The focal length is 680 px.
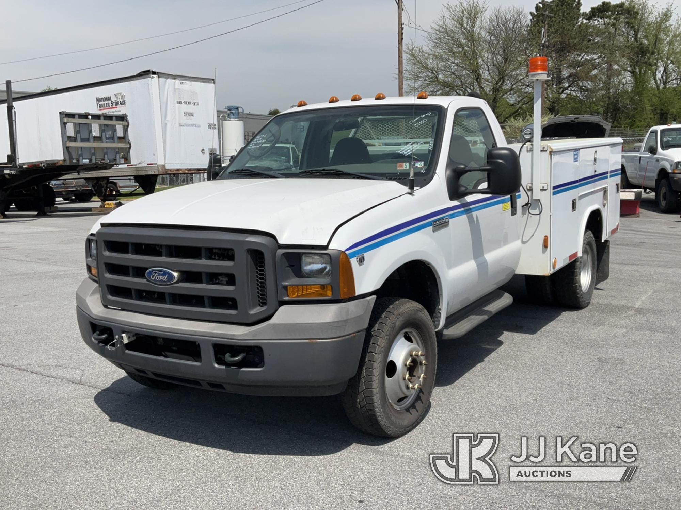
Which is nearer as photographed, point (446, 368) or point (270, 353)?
point (270, 353)

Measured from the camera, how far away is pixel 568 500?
3.29 metres

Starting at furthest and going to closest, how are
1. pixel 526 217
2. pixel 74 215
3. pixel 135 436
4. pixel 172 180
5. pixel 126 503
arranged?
1. pixel 172 180
2. pixel 74 215
3. pixel 526 217
4. pixel 135 436
5. pixel 126 503

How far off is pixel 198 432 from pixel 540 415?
2133 mm

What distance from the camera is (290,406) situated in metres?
4.57

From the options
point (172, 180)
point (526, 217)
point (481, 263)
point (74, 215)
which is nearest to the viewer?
point (481, 263)

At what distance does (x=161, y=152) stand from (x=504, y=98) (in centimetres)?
2625

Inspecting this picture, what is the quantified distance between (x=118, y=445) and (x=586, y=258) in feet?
16.8

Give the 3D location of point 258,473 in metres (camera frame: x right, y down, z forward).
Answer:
(-0.43, 1.15, 3.60)

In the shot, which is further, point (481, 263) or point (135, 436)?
point (481, 263)

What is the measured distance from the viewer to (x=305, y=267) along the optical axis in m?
3.51

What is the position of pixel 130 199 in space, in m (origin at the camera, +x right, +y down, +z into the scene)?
(-8.01, -2.12, 26.00)

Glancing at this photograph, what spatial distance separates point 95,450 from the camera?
154 inches

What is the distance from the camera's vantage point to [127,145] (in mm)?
21109

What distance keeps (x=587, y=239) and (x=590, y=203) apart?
1.21 ft

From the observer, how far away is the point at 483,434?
13.3 ft

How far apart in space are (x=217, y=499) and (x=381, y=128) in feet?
9.22

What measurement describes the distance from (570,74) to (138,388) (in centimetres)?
4520

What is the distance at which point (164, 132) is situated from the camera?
20844 millimetres

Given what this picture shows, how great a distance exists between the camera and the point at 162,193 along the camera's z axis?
4516 mm

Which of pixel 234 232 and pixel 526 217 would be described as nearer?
pixel 234 232

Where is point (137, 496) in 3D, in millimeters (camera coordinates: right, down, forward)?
(-1001, 1193, 3369)

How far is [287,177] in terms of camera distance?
482cm
